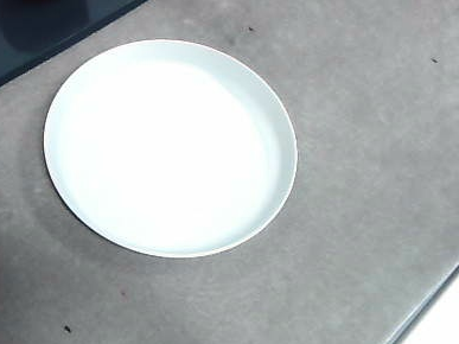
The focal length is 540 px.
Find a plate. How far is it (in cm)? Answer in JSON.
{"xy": [172, 157], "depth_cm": 41.3}
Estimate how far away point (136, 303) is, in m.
0.369
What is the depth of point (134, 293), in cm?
37.1
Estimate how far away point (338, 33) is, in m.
0.486
